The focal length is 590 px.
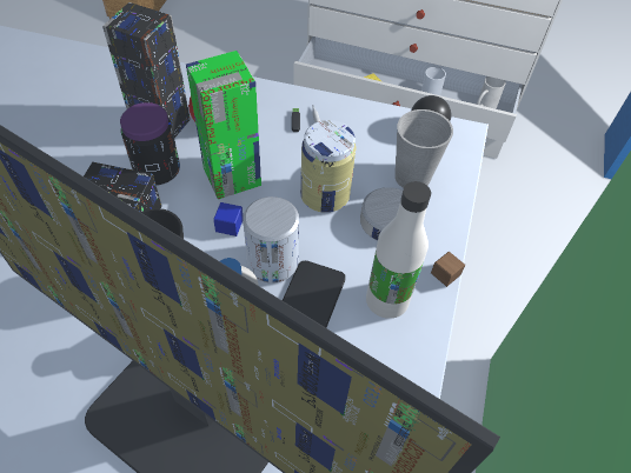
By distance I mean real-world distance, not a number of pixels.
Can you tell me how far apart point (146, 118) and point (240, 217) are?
20.1 cm

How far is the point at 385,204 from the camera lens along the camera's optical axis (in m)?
0.891

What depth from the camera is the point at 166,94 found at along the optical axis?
36.66 inches

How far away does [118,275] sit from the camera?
456 mm

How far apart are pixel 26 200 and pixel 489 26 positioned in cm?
172.8

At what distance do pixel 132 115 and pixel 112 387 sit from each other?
1.299 feet

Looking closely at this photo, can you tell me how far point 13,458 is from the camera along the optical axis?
0.685 m

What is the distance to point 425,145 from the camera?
37.40 inches

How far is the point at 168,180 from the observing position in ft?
3.079

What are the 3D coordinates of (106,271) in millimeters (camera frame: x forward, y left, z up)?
(467, 168, -28)

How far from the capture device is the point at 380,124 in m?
1.041

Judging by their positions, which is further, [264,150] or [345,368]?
[264,150]

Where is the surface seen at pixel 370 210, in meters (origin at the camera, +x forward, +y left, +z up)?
(0.884, -0.080, 0.039)

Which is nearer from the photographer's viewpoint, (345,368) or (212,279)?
(345,368)

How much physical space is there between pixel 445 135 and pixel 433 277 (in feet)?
0.703

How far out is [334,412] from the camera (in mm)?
378
